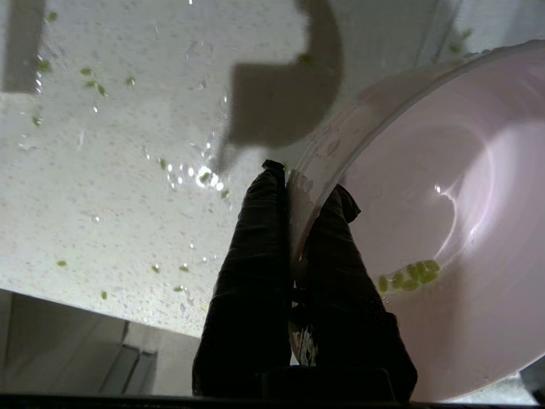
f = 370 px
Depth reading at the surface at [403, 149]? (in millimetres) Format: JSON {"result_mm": 158}
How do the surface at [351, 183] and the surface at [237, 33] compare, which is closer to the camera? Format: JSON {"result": "surface at [351, 183]"}
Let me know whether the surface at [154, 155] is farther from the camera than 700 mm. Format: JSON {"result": false}
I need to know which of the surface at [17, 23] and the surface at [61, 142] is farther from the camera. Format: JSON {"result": "surface at [61, 142]"}
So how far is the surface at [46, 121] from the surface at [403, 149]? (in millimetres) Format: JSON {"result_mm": 263}
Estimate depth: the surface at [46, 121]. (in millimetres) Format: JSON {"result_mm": 276}
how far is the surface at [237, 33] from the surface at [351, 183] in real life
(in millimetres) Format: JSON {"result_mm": 187}
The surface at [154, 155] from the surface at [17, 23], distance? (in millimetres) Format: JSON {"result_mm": 126}
